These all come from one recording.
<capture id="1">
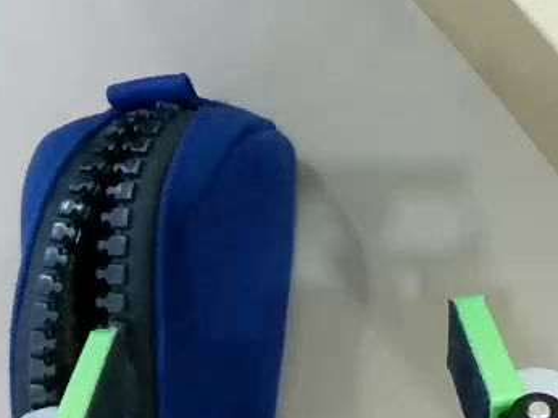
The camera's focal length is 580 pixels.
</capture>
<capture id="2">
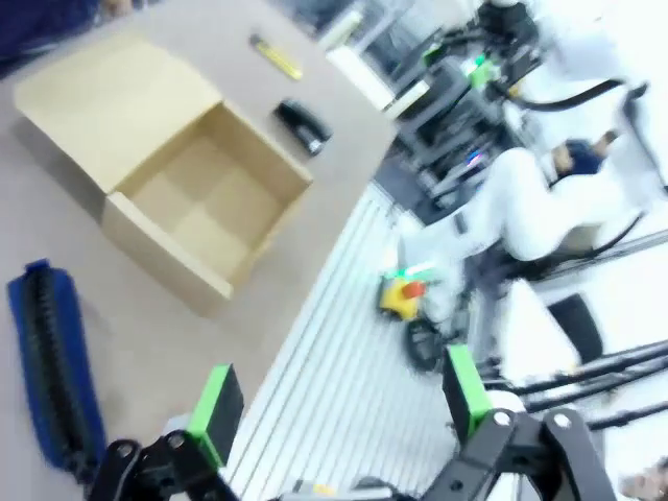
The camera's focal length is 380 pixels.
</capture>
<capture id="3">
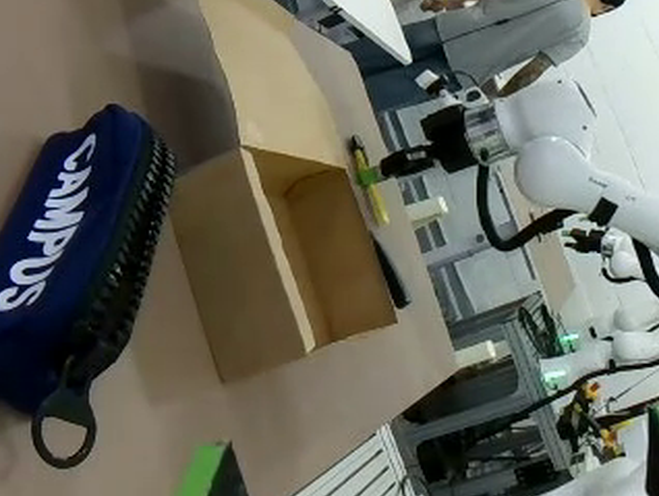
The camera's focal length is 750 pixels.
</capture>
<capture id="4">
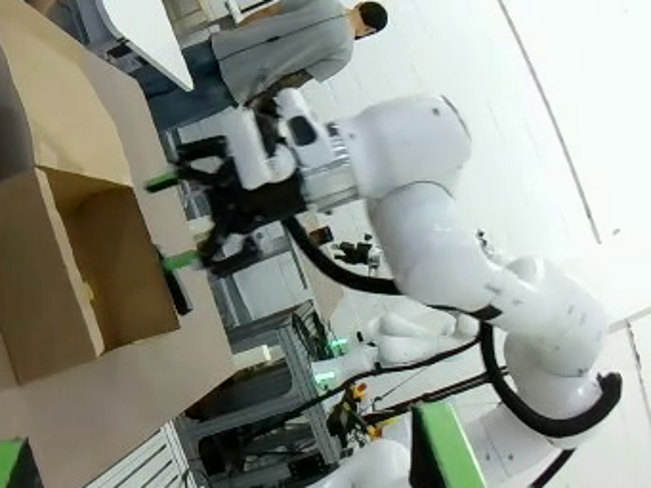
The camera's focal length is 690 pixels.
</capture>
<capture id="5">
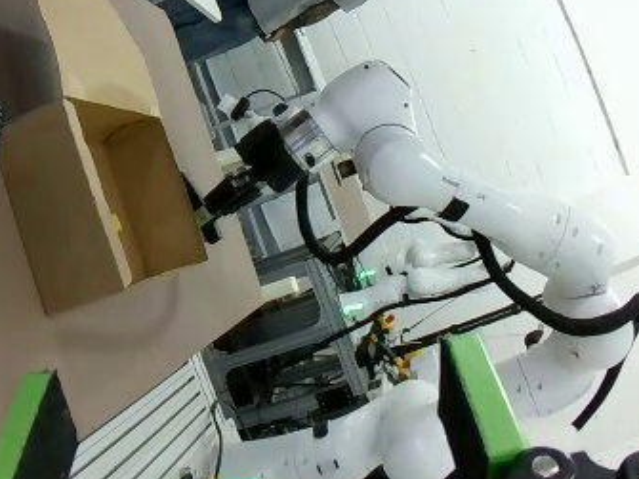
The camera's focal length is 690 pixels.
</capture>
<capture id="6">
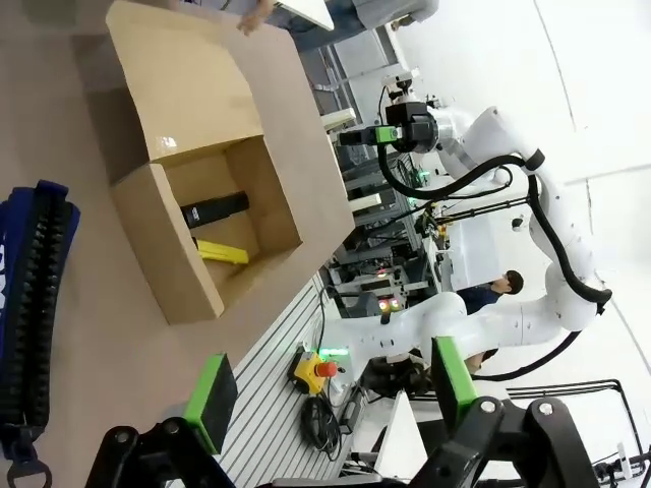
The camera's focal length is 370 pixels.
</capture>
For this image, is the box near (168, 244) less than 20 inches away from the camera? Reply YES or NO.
YES

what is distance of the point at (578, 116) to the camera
117.0 inches

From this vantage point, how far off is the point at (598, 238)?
133.5 inches

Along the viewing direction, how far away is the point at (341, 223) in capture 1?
9.9 inches

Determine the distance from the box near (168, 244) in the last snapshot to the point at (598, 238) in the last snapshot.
175.1 inches

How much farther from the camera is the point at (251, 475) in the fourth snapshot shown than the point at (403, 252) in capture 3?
60.7 inches

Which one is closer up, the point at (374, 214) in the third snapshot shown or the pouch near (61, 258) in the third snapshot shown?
The pouch near (61, 258) in the third snapshot shown

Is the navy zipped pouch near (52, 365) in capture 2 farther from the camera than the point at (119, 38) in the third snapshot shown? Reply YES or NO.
NO

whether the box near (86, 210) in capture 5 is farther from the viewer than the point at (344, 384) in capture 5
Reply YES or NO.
NO

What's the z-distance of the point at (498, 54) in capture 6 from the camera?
120.0 inches

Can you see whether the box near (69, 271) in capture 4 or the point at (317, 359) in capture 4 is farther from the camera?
The point at (317, 359) in capture 4

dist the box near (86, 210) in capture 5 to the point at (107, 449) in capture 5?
15.9 inches

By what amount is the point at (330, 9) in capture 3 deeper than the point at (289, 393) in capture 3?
26.6 inches

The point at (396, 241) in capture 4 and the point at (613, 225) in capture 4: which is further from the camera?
The point at (613, 225) in capture 4

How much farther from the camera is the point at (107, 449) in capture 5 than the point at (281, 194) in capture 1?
24.1 inches

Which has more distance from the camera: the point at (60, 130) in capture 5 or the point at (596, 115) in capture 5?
The point at (596, 115) in capture 5

